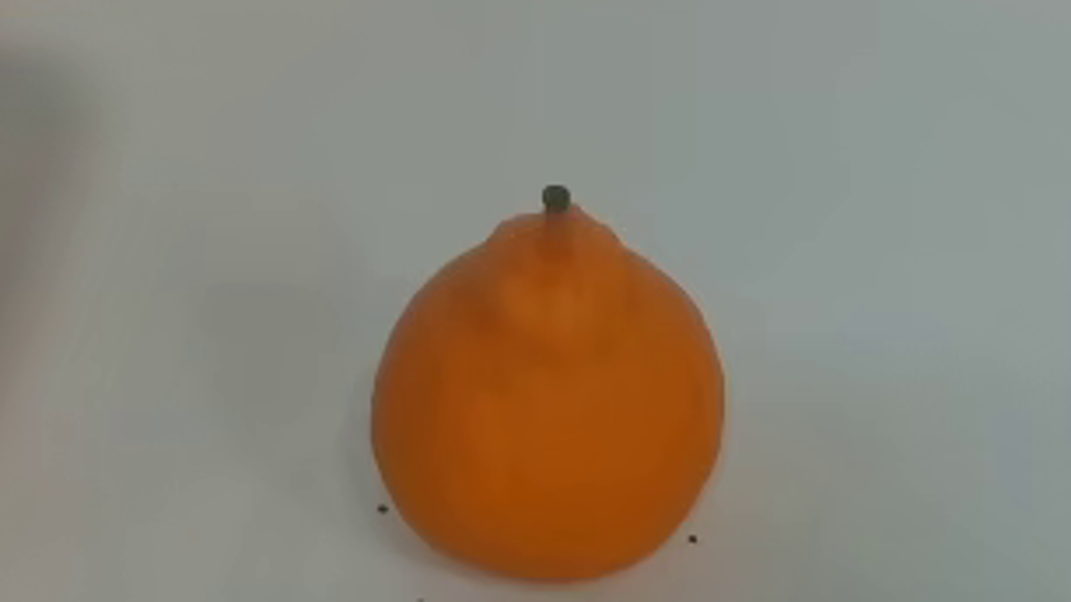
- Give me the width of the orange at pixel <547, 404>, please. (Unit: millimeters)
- 81mm
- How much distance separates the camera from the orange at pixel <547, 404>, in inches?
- 17.9in
